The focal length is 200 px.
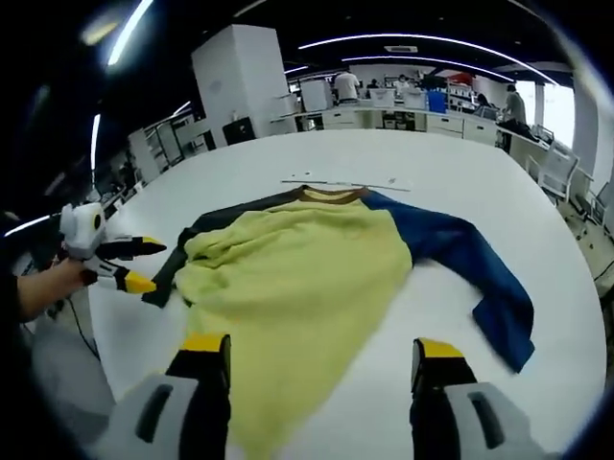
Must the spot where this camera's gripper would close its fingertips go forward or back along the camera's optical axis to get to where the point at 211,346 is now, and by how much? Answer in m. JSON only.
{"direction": "back", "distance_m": 0.048}

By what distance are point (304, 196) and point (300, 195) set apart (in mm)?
11

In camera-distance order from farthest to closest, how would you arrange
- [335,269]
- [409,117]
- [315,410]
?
[409,117], [335,269], [315,410]

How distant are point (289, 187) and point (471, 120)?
212.0 centimetres

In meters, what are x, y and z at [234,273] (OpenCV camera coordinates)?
(-0.112, 0.037, 0.253)

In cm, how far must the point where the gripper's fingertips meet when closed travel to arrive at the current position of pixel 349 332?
5.5

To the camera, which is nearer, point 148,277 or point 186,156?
point 148,277

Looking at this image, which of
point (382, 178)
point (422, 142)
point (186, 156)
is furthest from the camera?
point (186, 156)

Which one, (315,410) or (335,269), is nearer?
(315,410)

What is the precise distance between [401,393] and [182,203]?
687mm

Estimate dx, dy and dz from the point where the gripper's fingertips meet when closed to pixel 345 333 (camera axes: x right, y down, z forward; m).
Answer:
(0.014, 0.026, 0.045)

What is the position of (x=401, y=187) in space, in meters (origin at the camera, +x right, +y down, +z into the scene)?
(0.161, -0.114, 0.358)

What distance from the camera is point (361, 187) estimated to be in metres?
0.380

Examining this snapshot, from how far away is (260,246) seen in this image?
0.924 feet

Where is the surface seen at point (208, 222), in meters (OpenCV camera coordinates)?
(-0.224, -0.047, 0.368)

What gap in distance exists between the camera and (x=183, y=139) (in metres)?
4.315

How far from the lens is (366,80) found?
4.219 metres

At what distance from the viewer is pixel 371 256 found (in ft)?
0.770

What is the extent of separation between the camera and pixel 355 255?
241 millimetres

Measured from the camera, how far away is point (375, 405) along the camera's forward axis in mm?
119

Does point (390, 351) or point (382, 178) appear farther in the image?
point (382, 178)

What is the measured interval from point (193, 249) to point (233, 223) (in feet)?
0.282

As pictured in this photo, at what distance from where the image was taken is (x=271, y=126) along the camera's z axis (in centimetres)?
248.1

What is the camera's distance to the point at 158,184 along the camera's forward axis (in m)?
0.974

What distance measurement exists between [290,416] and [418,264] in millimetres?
208

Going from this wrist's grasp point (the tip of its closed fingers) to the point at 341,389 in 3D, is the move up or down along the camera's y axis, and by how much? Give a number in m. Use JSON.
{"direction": "down", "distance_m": 0.063}

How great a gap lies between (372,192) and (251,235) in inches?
8.49
